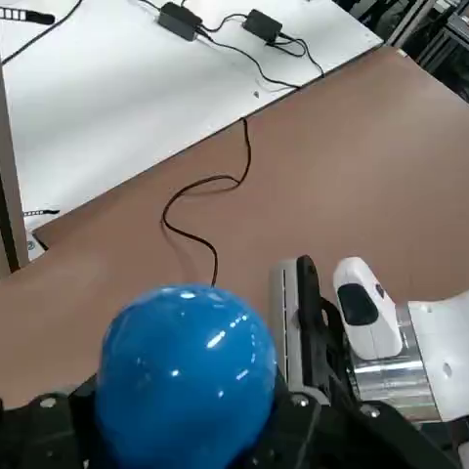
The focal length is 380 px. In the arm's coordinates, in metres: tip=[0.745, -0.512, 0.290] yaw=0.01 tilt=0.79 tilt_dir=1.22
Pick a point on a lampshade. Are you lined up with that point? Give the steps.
Lampshade: at (185, 375)
Where the gripper would land, going straight down: (197, 362)
Error right in the picture ≈ -0.017 m
Error up in the picture ≈ -0.020 m
Picture right, in the arm's axes = (cos(yaw), sin(yaw)) = (cos(0.01), sin(0.01)) = (1.000, 0.010)
Picture up, in the arm's axes = (-sin(yaw), cos(yaw)) = (-0.010, 1.000)
Move = error right × picture right + error up × picture up = -0.017 × (1.000, 0.010) + (-0.020) × (-0.010, 1.000) = (-0.017, -0.020) m
Target = tip + move = (0.745, -0.512) + (-0.017, -0.020) = (0.728, -0.532) m
Length of the move = √((-0.017)² + (-0.020)²) = 0.026 m
Lined up (within 0.02 m)? 0.026 ≥ 0.02, so no
